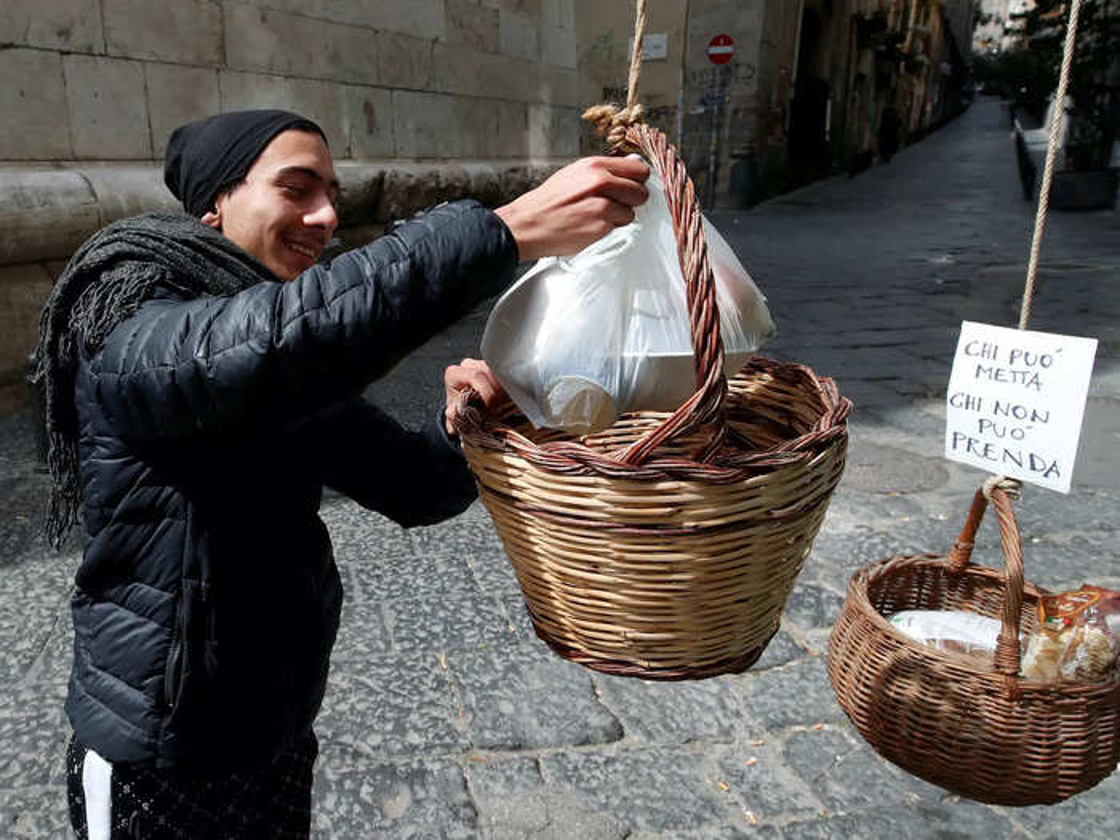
Is the breadth of the large wicker basket at <668, 501> smaller than 0.4 m? Nope.
Is the quilted jacket sleeve at <298, 330>'s width bigger than 0.1 m? Yep.
Need depth of the quilted jacket sleeve at <298, 330> from the camera. Around 1.42 m.
How far from the camera would you say the large wicker basket at <668, 501> is? Around 1.50 m.
